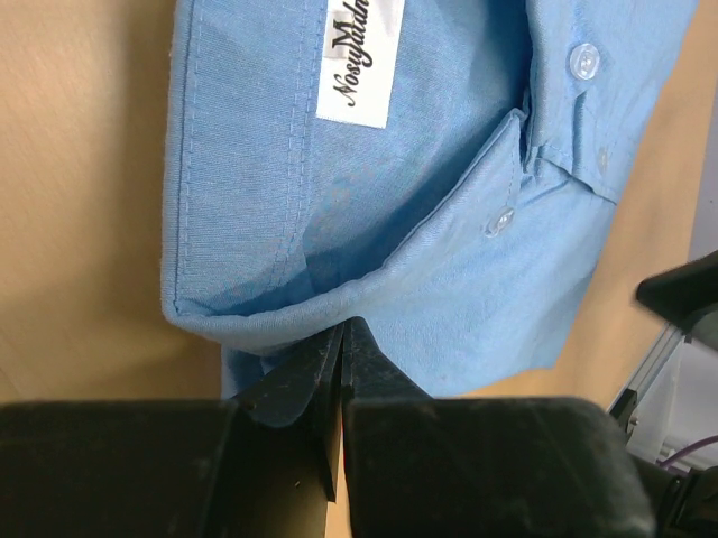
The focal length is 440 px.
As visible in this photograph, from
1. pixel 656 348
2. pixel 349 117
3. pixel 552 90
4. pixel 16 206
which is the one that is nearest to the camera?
pixel 16 206

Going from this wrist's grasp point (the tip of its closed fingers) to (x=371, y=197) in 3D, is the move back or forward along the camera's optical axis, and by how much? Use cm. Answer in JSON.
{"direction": "back", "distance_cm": 2.1}

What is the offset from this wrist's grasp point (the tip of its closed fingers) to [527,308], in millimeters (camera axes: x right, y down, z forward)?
(86, 0, 61)

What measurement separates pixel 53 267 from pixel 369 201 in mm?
80

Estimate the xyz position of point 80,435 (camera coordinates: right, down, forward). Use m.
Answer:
(-0.021, 0.012, 0.032)

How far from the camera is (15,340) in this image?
3.61 inches

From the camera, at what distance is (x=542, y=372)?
29.1 cm

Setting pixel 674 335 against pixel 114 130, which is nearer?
pixel 114 130

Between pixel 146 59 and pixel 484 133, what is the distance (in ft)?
0.346

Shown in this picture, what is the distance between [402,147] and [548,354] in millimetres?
181

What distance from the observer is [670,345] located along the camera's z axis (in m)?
0.549

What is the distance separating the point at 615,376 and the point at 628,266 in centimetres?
11.9

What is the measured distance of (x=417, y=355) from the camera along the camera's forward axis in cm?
17.0

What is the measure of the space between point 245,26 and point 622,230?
1.097 feet

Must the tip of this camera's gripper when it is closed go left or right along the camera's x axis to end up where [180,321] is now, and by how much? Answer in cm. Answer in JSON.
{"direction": "left", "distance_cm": 3.4}

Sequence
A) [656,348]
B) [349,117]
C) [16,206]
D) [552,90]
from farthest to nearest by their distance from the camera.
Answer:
[656,348] → [552,90] → [349,117] → [16,206]

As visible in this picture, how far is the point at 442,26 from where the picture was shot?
0.405ft

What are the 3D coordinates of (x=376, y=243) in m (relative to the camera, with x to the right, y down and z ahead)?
(0.004, -0.010, 0.136)

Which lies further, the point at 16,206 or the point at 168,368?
the point at 168,368

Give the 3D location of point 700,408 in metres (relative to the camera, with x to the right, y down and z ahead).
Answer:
(0.492, 0.194, 0.632)

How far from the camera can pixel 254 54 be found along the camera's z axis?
3.64 inches

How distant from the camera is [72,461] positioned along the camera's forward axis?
0.103 feet

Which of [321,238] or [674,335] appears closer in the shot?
[321,238]

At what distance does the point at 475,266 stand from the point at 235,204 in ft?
0.342

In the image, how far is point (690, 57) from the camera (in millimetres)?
355

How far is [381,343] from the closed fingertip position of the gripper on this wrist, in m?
0.016

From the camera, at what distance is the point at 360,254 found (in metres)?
0.134
